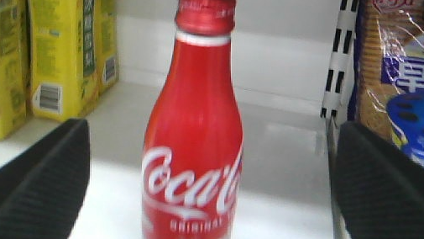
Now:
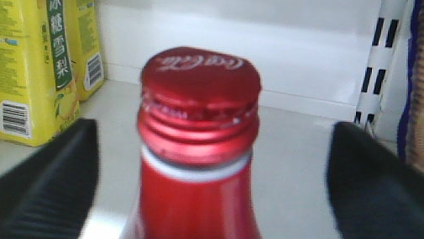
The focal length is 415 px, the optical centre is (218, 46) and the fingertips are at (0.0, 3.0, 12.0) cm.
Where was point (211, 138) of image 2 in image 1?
[211, 19]
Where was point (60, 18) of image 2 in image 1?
[91, 18]
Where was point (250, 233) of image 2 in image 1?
[228, 84]
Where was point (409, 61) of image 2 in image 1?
[354, 56]
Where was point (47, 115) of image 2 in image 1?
[75, 96]
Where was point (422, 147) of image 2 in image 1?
[365, 121]
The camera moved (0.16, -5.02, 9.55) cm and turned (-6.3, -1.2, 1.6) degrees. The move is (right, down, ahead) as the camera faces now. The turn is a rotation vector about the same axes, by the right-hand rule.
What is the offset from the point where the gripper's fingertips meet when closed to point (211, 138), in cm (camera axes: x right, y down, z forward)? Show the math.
In image 1: (211, 19)
Lens distortion: small
With the camera's turn undone = (211, 19) rotated by (6.3, 1.2, -1.6) degrees = (218, -27)
Shift in y = -27 − 138 = -165 px
Pixels from centre = -27 − 46 = -73 px
Depth = (focal length × move down − pixels from centre × move ahead) / shift = (415 × (-5.02) − (-73) × 9.55) / (-165) = (-2083.3 − (-697.15)) / (-165) = -1386.15 / (-165) = 8.4 cm
Right of the camera = (x − centre x) × depth / focal length = (211 − 218) × 8.4 / 415 = -0.1 cm
Down from the camera = (y − centre y) × depth / focal length = (138 − 46) × 8.4 / 415 = 1.9 cm
Offset = (right, down, depth) − fingertips = (-0.1, 1.9, 8.4) − (0.0, 3.0, 12.0) = (-0.1, -1.1, -3.6) cm
If I closed now, would that point be between the fingertips? no
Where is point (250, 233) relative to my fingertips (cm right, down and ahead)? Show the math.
In image 1: (228, 84)
Lens distortion: small
With the camera's turn undone = (228, 84) rotated by (6.3, 1.2, -1.6) degrees = (237, 38)
Shift in y = 38 − 233 = -195 px
Pixels from centre = 38 − 46 = -8 px
Depth = (focal length × move down − pixels from centre × move ahead) / shift = (415 × (-5.02) − (-8) × 9.55) / (-195) = (-2083.3 − (-76.4)) / (-195) = -2006.9 / (-195) = 10.3 cm
Right of the camera = (x − centre x) × depth / focal length = (250 − 218) × 10.3 / 415 = 0.8 cm
Down from the camera = (y − centre y) × depth / focal length = (233 − 46) × 10.3 / 415 = 4.6 cm
Offset = (right, down, depth) − fingertips = (0.8, 4.6, 10.3) − (0.0, 3.0, 12.0) = (0.8, 1.6, -1.7) cm
If I closed now, would that point be between the fingertips? yes
